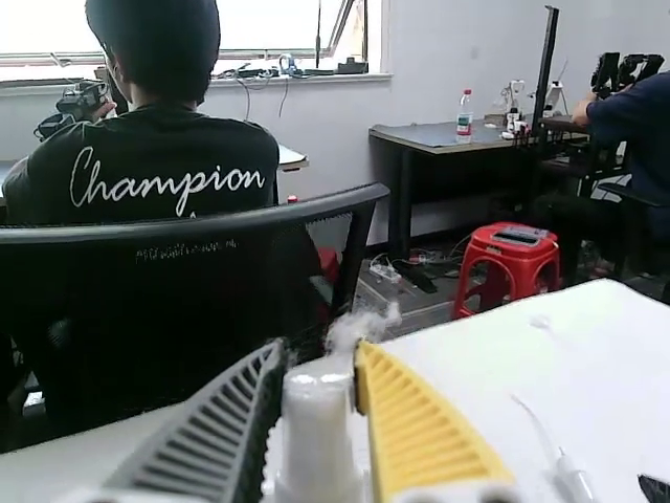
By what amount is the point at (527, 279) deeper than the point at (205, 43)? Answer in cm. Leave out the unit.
83
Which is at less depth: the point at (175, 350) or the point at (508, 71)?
point at (175, 350)
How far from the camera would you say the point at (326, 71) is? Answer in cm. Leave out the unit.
192
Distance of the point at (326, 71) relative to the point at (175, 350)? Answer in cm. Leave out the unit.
159
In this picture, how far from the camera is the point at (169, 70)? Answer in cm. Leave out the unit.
65
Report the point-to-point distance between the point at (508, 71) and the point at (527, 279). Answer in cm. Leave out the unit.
121
